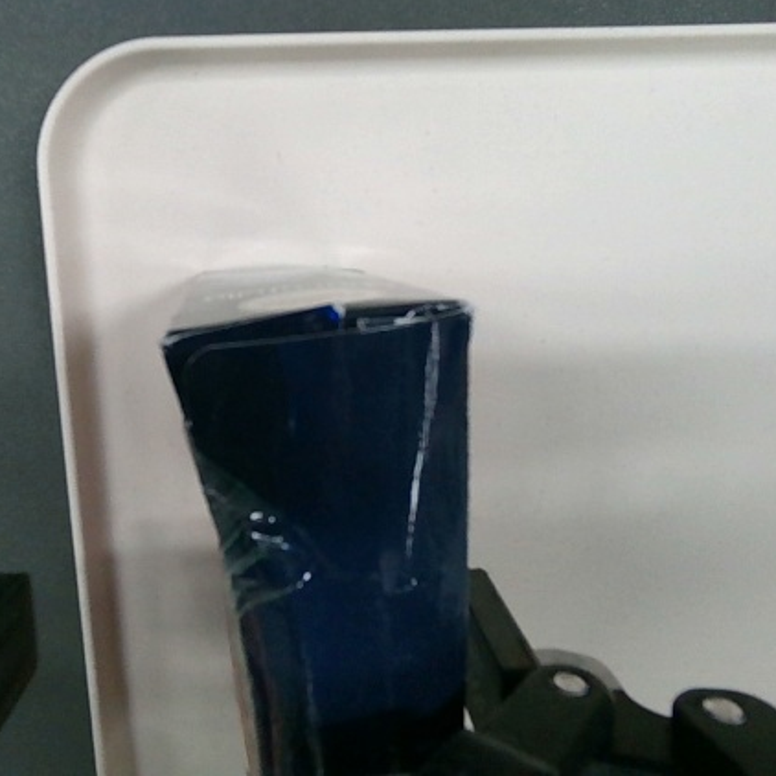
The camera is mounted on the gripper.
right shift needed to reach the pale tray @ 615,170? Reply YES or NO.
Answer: YES
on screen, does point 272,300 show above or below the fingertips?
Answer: above
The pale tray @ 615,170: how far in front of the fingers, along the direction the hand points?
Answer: roughly 4.8 cm
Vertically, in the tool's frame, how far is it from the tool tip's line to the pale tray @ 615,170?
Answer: 9.4 cm up
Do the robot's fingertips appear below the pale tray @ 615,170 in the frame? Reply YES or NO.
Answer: YES
